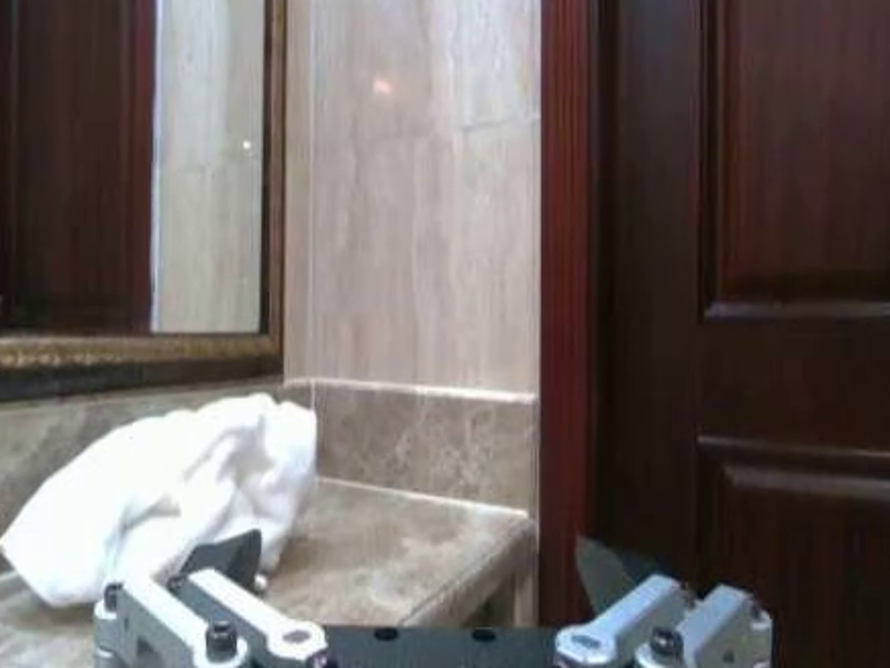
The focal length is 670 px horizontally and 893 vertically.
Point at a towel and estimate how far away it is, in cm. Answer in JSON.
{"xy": [170, 483], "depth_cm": 61.2}
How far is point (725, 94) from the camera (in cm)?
89.4
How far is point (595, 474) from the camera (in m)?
0.867
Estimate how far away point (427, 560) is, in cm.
72.3
